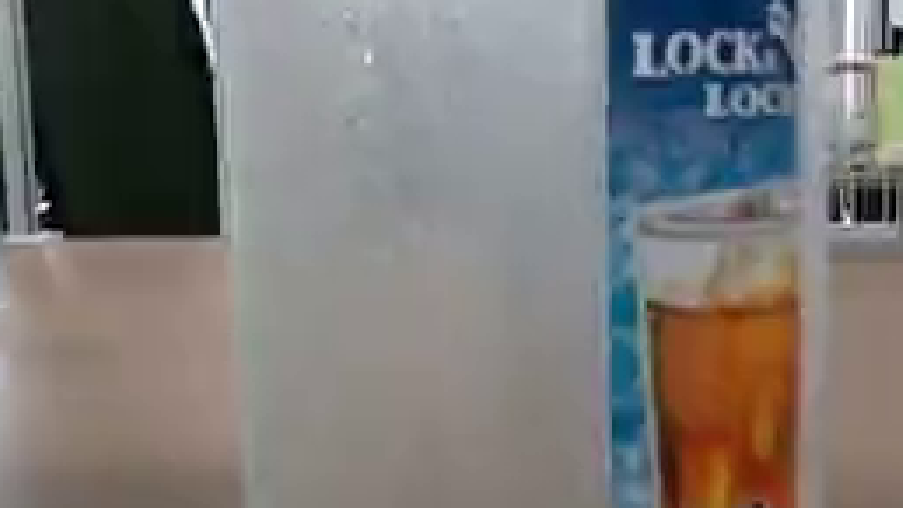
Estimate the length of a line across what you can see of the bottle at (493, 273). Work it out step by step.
True size ~ 8.3 cm
Edge pixels: (236, 273), (827, 273)
Size in the image = 827 - 236 = 591 px
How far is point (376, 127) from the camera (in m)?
0.168
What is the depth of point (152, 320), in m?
0.930
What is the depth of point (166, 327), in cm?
91.3
